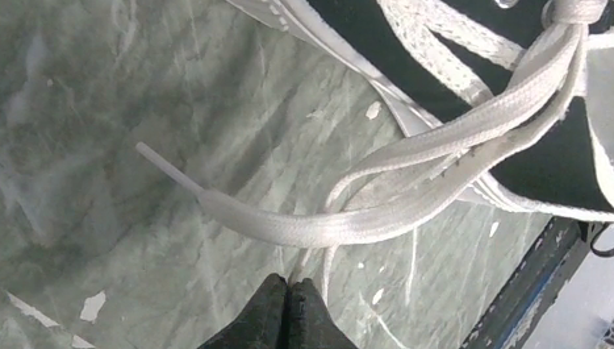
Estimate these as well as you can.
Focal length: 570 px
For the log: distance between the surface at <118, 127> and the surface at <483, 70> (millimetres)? Around 85 millimeters
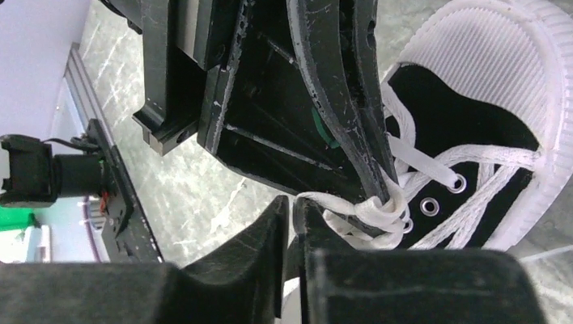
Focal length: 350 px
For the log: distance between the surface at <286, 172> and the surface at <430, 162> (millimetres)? Around 64 millimeters
